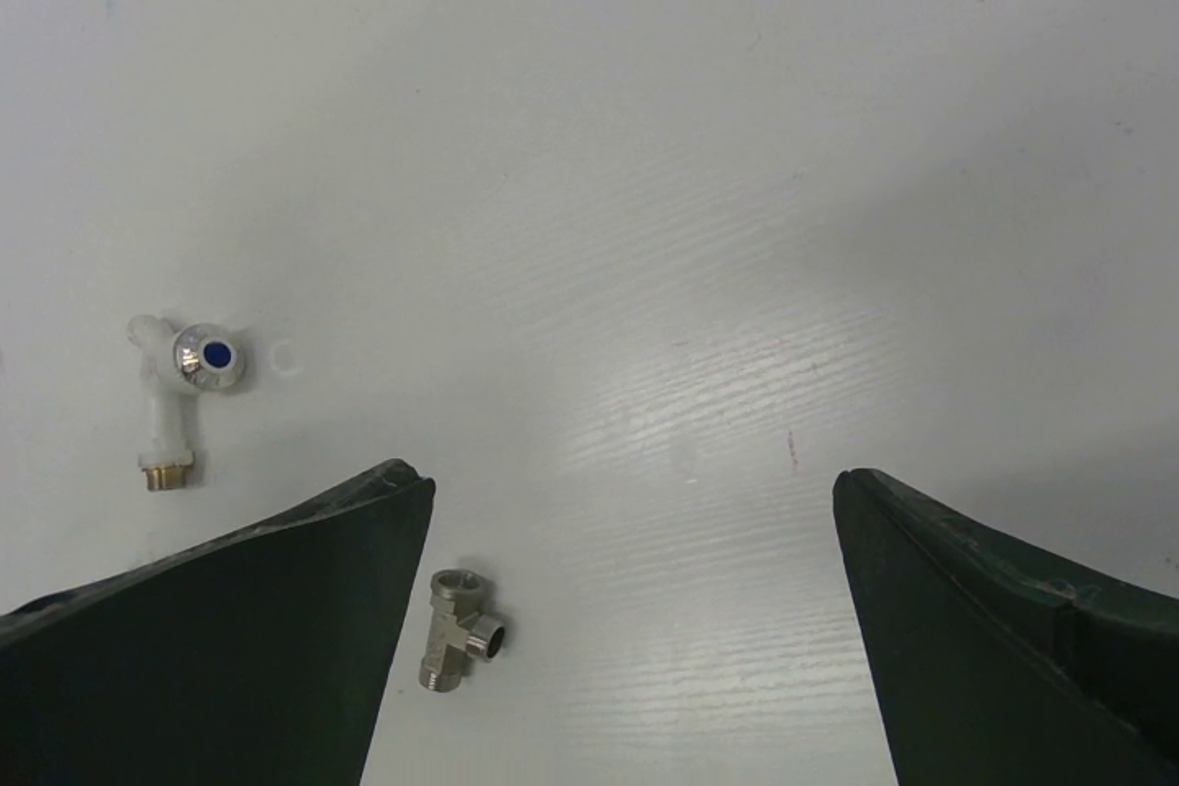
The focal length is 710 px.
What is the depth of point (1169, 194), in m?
0.246
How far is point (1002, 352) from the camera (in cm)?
26.4
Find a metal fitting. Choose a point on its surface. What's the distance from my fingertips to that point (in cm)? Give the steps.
Where the fingertips would meet: at (629, 476), depth ≈ 14.9 cm
Metal fitting: at (465, 631), depth ≈ 32.9 cm
Ahead = object depth − fingertip depth = 32.9 − 14.9 = 18.0 cm
Right of the fingertips ≈ -7.9 cm
Down from the fingertips ≈ 9.4 cm
Distance = √(ahead² + right² + down²) = √(18.0² + (-7.9)² + 9.4²) = 21.8 cm
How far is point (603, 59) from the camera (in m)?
0.333
